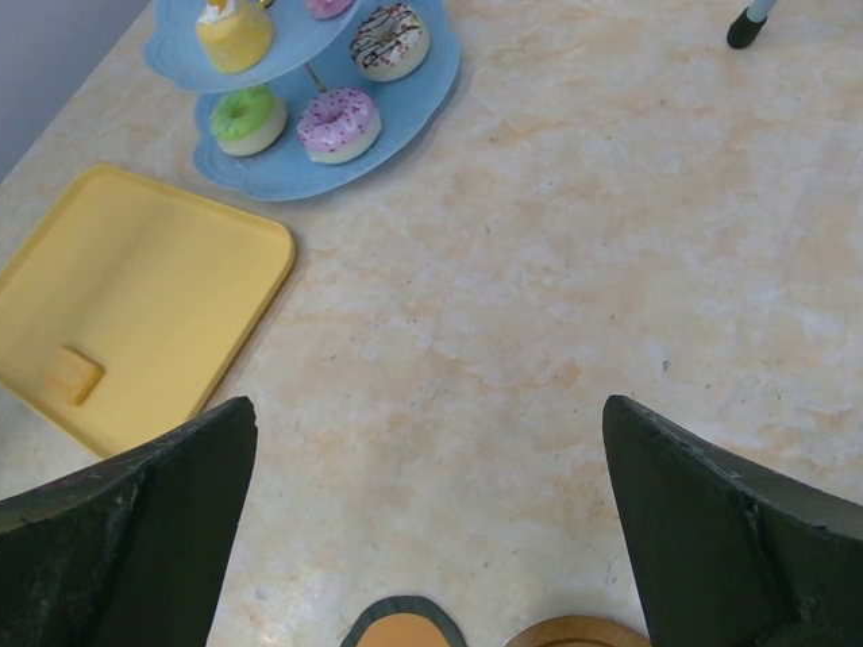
Answer true or false: in the wrist camera view, the gripper is to the left of the yellow pastry seen at <223, 41>.
Options: false | true
=> false
Should someone who says the yellow pastry seen at <223, 41> appears left of the gripper in the wrist camera view be corrected?
Options: no | yes
=> no
